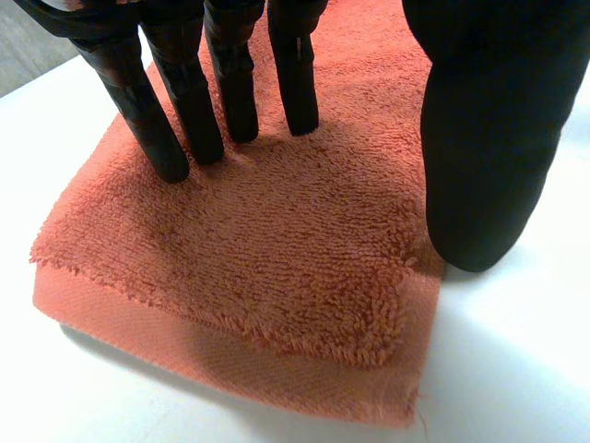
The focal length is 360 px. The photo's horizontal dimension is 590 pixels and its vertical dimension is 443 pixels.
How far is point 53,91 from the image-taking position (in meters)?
0.464

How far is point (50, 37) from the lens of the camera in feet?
2.102

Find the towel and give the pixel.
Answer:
[258,249]

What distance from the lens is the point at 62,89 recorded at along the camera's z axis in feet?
1.493

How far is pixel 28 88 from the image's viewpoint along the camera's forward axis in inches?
22.55
